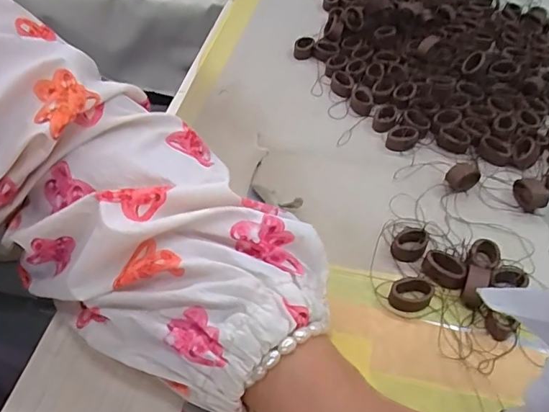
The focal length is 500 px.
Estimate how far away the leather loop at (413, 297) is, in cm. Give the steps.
Edges: (388, 294), (433, 294)
Physical size ≈ 2.3 cm
Apparent size = 433 - 388 = 45 px
Depth = focal length × physical size / apparent size = 500 × 2.3 / 45 = 25.6 cm
